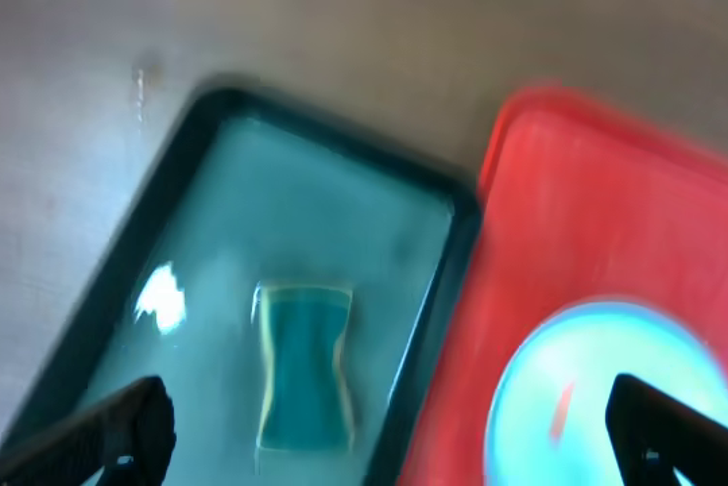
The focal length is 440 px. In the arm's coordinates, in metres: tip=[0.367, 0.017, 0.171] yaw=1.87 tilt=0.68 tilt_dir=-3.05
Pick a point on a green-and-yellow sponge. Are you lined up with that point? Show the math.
Green-and-yellow sponge: pixel (305, 365)
Spot straight below the gripper: (338, 357)
Error right in the image ≈ -0.019 m
Error up in the image ≈ -0.006 m
Image right, in the arm's axes = (cos(yaw), sin(yaw)) = (cos(1.87), sin(1.87)) = (-0.295, 0.956)
Image up, in the arm's axes = (-sin(yaw), cos(yaw)) = (-0.956, -0.295)
Move = error right × image right + error up × image up = -0.019 × (-0.295, 0.956) + (-0.006) × (-0.956, -0.295) = (0.011, -0.016) m
New position = tip + move = (0.367, 0.017) + (0.011, -0.016) = (0.378, 0.001) m
Length of the move = √(0.011² + (-0.016)²) = 0.019 m
Lined up (within 0.02 m)? 0.019 < 0.02, so yes
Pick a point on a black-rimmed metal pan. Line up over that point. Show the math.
Black-rimmed metal pan: pixel (336, 189)
Spot straight below the gripper: (338, 357)
Error right in the image ≈ -0.004 m
Error up in the image ≈ 0.108 m
Image right, in the arm's axes = (cos(yaw), sin(yaw)) = (cos(1.87), sin(1.87)) = (-0.295, 0.956)
Image up, in the arm's axes = (-sin(yaw), cos(yaw)) = (-0.956, -0.295)
Move = error right × image right + error up × image up = -0.004 × (-0.295, 0.956) + 0.108 × (-0.956, -0.295) = (-0.102, -0.036) m
New position = tip + move = (0.367, 0.017) + (-0.102, -0.036) = (0.265, -0.019) m
Length of the move = √((-0.102)² + (-0.036)²) = 0.108 m
Lined up before the move (within 0.02 m)? 0.108 ≥ 0.02, so no
